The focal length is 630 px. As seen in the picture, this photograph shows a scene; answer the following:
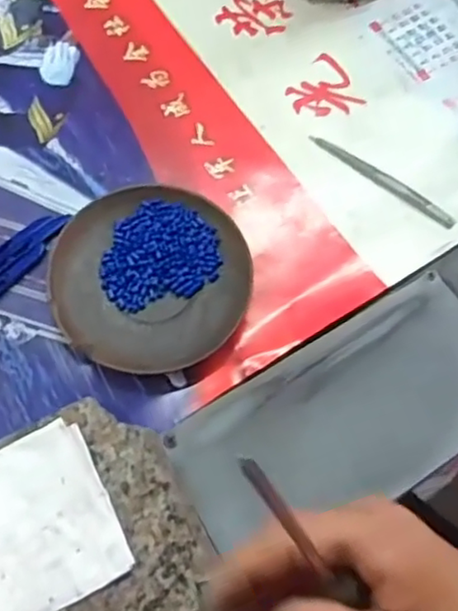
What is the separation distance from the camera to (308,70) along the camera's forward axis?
0.45m

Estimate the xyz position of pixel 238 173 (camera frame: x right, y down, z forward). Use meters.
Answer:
(0.005, -0.087, 0.412)

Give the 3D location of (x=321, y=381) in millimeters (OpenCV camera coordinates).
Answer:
(51, 42, 362)

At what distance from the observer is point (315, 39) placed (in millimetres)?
458

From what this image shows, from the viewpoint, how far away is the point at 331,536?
0.744 feet

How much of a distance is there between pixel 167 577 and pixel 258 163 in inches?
10.00

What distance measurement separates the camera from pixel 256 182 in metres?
0.41

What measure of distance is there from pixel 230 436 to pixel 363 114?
0.24 m

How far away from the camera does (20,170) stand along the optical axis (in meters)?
0.40

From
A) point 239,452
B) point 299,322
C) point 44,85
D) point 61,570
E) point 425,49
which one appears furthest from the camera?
point 425,49

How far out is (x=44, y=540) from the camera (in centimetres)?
29.9

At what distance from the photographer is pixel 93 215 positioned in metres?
0.38

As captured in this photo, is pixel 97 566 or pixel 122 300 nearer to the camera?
pixel 97 566

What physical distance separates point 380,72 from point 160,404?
28.3cm

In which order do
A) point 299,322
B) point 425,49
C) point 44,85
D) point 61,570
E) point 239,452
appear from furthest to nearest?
1. point 425,49
2. point 44,85
3. point 299,322
4. point 239,452
5. point 61,570

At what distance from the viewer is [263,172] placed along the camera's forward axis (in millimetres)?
414

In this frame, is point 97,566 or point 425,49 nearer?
point 97,566

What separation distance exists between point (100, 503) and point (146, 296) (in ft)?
0.39

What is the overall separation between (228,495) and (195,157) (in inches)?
8.41

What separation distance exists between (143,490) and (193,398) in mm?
59

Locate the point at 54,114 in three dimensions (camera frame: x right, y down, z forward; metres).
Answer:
(-0.117, -0.128, 0.415)

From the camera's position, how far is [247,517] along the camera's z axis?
33.3 cm

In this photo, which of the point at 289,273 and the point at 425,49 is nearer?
the point at 289,273
